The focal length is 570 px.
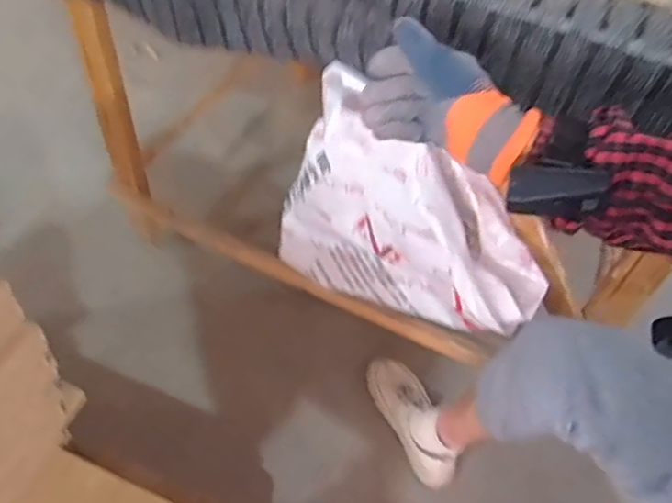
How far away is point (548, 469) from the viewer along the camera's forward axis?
999 mm

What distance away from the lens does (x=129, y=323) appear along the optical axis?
1.118 meters

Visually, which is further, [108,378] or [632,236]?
[108,378]

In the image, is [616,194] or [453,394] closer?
[616,194]

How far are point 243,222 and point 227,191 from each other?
7.9 centimetres

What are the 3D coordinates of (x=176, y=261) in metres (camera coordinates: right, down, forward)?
(-0.330, 0.020, 1.190)

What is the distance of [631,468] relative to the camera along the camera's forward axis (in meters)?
0.593

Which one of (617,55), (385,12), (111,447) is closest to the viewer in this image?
(617,55)

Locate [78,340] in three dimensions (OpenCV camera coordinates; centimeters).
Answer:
(-48.2, 16.6, 107.3)

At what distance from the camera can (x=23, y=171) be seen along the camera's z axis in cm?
146.1

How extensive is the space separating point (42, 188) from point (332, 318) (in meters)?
0.875

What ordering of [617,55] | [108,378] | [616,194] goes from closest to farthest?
[616,194], [617,55], [108,378]

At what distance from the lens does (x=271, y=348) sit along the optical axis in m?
1.080

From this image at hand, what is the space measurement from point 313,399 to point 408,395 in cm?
17.3

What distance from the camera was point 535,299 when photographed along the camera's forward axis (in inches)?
28.19

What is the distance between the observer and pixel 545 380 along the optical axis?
67.0 centimetres

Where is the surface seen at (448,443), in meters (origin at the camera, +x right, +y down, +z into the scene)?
(0.182, 0.311, 0.928)

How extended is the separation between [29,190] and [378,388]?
1.046 m

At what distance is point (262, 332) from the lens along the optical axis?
3.575 ft

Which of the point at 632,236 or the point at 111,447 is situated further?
the point at 111,447

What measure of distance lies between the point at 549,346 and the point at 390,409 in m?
0.415

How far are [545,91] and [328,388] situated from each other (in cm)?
67.6

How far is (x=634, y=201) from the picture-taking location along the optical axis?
0.420 metres
